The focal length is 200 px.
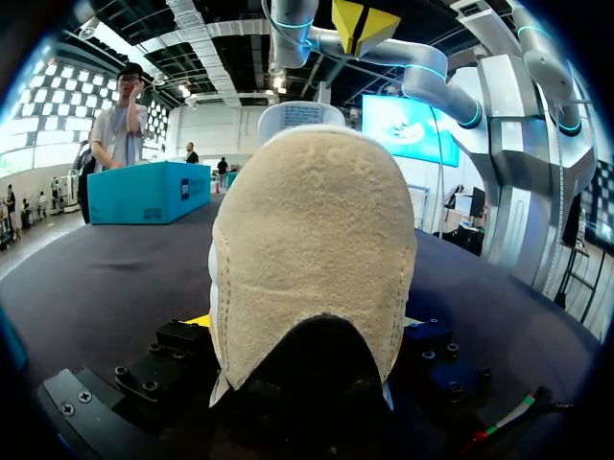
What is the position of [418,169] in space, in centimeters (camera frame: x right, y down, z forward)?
(192.1, -111.0, 292.9)

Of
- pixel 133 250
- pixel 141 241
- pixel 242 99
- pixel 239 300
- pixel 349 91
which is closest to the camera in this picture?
pixel 239 300

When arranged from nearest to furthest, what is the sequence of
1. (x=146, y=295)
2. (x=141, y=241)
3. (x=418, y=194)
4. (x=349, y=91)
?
(x=146, y=295) < (x=141, y=241) < (x=418, y=194) < (x=349, y=91)

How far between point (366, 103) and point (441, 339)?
2194mm

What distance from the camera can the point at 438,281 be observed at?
220mm

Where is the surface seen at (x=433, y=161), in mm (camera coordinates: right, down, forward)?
(1201, -688, 1544)

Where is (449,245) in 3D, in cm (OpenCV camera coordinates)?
(33.4, 2.6, 38.4)

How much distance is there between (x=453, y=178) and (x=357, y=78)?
386.5 cm

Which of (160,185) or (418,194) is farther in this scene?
(418,194)

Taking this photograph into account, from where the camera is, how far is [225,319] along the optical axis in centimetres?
5.6

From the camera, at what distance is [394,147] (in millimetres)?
1700

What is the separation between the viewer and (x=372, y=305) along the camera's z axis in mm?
57

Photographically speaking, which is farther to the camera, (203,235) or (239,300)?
(203,235)

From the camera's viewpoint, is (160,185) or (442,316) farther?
(160,185)

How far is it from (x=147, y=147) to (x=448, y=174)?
8010 mm

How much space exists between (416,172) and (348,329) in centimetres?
364.5

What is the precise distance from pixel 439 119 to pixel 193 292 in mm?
2243

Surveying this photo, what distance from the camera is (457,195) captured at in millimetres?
2280

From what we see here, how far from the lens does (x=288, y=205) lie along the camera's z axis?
0.189ft

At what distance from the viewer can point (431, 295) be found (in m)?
0.19

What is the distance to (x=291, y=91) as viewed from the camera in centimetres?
565.5

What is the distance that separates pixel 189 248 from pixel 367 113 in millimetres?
2070

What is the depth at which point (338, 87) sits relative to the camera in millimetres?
4941
